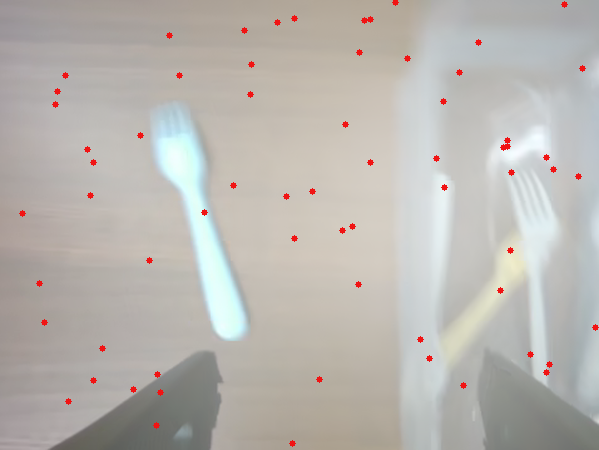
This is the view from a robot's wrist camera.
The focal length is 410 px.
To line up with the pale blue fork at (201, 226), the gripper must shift left.
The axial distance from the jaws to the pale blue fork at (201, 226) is 16.8 cm.
